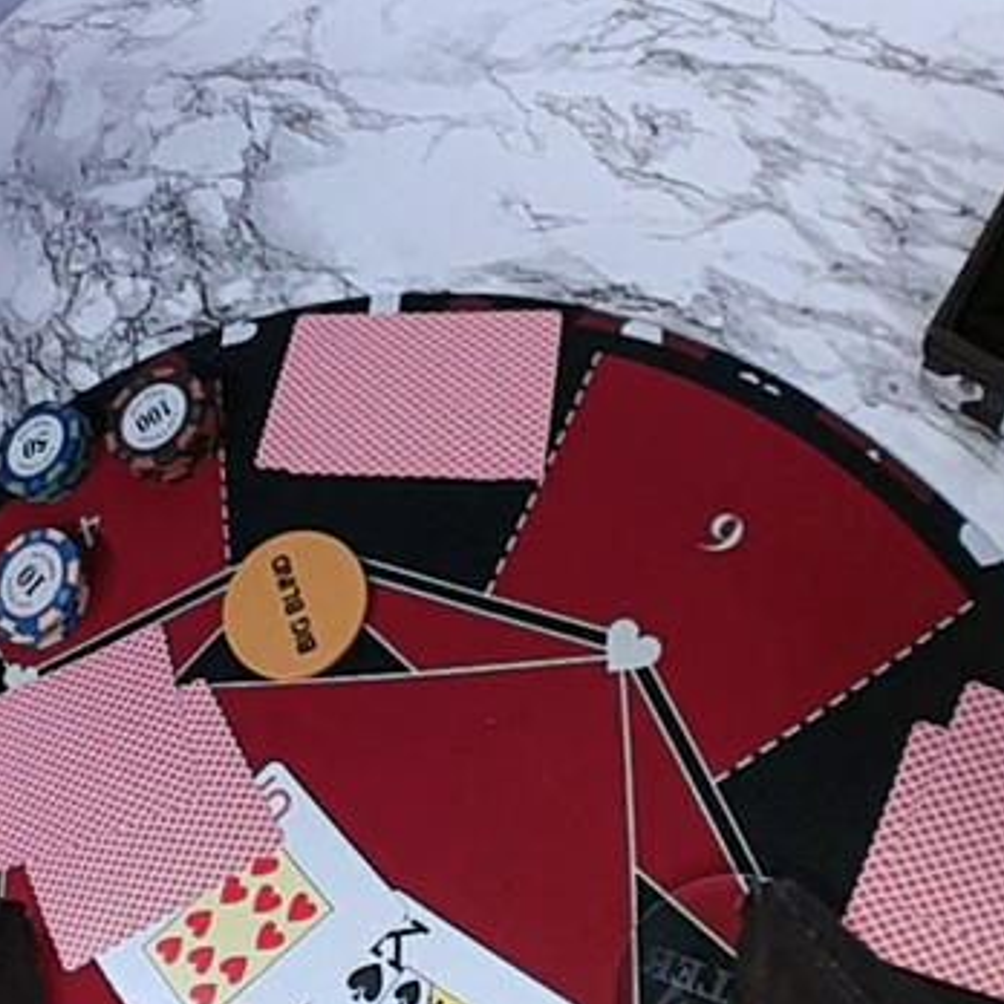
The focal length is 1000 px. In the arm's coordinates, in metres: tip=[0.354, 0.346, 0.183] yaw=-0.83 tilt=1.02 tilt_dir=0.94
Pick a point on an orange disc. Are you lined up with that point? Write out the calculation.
Orange disc: at (298, 595)
Spot straight below the gripper: (591, 966)
Error right in the picture ≈ -0.082 m
Error up in the picture ≈ 0.118 m
Picture right, in the arm's axes = (cos(yaw), sin(yaw)) = (cos(-0.83), sin(-0.83)) = (0.675, -0.738)
Picture up, in the arm's axes = (-sin(yaw), cos(yaw)) = (0.738, 0.675)
Move = error right · picture right + error up · picture up = -0.082 · (0.675, -0.738) + 0.118 · (0.738, 0.675) = (0.032, 0.140) m
New position = tip + move = (0.354, 0.346) + (0.032, 0.140) = (0.386, 0.486) m
Length of the move = √(0.032² + 0.140²) = 0.144 m
Lined up (within 0.02 m)? 0.144 ≥ 0.02, so no
